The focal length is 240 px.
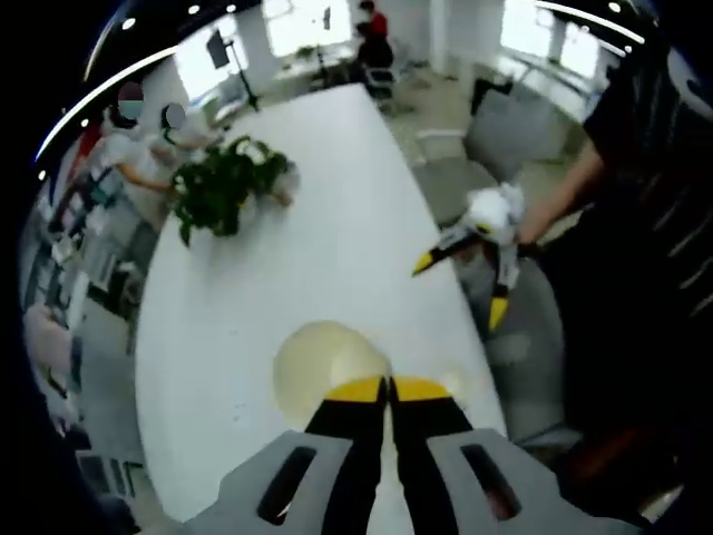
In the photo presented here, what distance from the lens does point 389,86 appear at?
2053mm

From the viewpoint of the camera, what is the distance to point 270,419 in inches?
16.75

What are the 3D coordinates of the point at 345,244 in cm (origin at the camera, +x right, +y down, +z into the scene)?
(-8.9, -7.6, 62.5)

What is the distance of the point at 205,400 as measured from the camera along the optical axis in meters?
0.443

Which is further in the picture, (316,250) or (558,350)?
(316,250)

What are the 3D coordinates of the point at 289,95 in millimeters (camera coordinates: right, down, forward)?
(-1260, -2474, 2438)

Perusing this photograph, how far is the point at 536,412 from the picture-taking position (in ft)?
1.044

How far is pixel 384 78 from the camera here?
1968mm

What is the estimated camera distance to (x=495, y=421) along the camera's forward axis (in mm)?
385

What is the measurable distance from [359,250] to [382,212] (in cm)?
14.1

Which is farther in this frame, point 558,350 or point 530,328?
point 530,328

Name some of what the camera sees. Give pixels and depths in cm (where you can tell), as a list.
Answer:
- potted plant [223, 190]: 49.6 cm
- cream paper cup [325, 366]
- white table [256, 290]: 58.7 cm

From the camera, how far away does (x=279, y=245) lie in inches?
25.53

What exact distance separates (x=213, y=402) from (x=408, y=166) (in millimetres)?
947

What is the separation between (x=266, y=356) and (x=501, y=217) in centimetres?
55.6

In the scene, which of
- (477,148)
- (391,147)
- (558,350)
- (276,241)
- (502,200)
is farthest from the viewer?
(477,148)

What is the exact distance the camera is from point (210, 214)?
514 mm

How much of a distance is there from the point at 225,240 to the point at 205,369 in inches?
17.17
